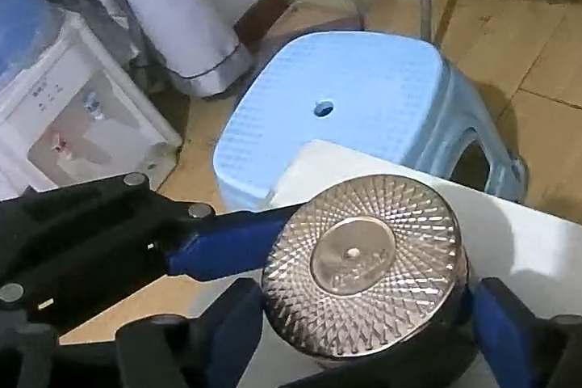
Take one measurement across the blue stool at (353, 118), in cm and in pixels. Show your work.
Physical span ≈ 32.9 cm
Edges: (226, 122), (490, 115)
Apparent span = √((490 − 226)² + (122 − 115)²) = 264 px
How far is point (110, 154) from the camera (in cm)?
102.8
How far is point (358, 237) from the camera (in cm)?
14.3
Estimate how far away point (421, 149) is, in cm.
62.7
